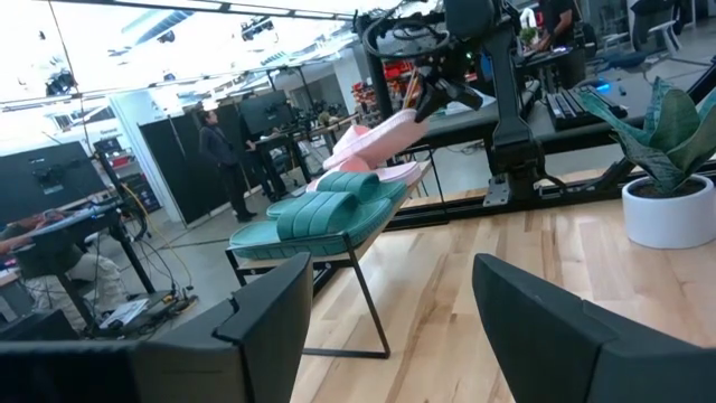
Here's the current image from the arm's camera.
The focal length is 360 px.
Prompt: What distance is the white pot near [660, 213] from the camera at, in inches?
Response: 19 inches

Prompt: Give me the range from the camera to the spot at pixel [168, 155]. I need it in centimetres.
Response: 473 centimetres

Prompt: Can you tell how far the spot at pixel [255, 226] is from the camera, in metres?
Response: 0.56 metres

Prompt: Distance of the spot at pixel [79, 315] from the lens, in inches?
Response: 104 inches

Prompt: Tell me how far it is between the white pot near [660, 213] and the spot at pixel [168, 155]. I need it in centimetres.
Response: 521 centimetres

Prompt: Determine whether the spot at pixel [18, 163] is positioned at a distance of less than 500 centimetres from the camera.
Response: yes

